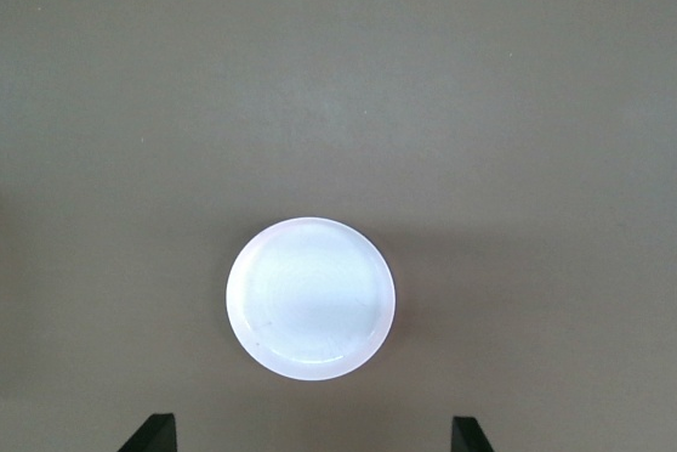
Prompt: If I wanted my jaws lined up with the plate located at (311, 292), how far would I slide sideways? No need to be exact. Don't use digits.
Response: One inch to the left.

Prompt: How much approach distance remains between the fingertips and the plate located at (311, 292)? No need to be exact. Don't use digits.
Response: Fourteen inches.

